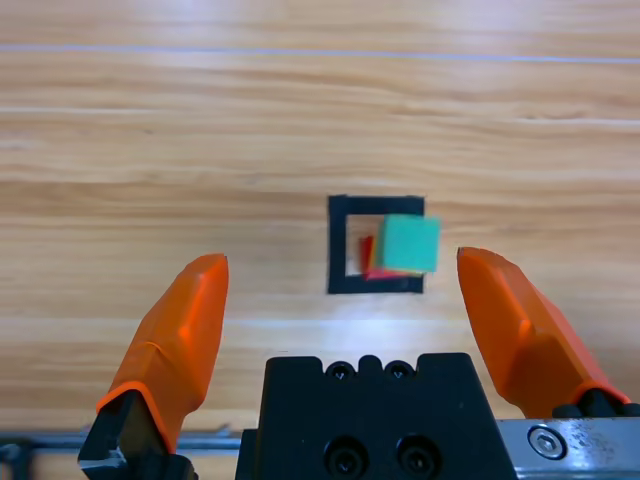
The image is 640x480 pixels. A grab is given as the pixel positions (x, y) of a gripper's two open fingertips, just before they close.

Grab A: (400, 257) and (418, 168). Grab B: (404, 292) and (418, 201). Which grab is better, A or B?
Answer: B

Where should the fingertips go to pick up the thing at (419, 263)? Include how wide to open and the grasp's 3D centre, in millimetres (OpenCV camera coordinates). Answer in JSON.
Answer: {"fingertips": [[364, 249], [438, 254]], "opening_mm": 67, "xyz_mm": [74, 8, 353]}

